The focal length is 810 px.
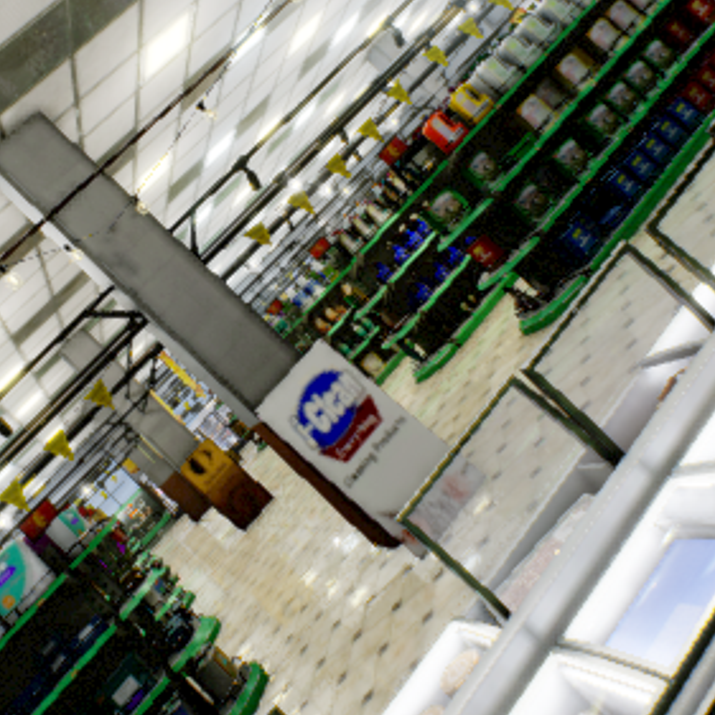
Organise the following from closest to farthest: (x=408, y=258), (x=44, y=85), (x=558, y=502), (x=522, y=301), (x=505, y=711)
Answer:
(x=505, y=711) → (x=558, y=502) → (x=44, y=85) → (x=522, y=301) → (x=408, y=258)

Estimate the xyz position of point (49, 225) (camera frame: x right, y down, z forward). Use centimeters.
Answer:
(-282, -121, 700)

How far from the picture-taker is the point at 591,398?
6.27 m

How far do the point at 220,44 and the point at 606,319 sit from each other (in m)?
5.77

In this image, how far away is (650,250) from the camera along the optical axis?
25.9 ft

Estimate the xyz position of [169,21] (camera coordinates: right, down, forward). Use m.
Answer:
(-1.96, -3.51, 7.95)

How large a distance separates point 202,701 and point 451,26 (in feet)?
87.4

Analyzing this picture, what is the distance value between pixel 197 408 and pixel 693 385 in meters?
33.6

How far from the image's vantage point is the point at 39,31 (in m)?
5.97

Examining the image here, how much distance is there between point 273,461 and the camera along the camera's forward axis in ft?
67.2

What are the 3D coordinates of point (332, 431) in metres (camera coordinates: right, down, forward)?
(-0.25, 0.56, 6.73)

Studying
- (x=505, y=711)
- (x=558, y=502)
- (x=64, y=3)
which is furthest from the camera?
(x=64, y=3)

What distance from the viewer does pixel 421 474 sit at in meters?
6.73

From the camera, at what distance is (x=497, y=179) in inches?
346

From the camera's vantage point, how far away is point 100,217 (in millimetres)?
6982

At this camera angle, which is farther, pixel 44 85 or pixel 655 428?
pixel 44 85

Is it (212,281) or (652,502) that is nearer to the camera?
(652,502)

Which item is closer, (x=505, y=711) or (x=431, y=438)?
(x=505, y=711)

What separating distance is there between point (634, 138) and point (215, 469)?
951 centimetres

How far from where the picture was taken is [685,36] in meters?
9.80

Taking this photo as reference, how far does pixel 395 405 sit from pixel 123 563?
5418 millimetres

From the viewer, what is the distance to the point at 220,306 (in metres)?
7.15

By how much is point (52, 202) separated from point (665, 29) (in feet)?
23.9
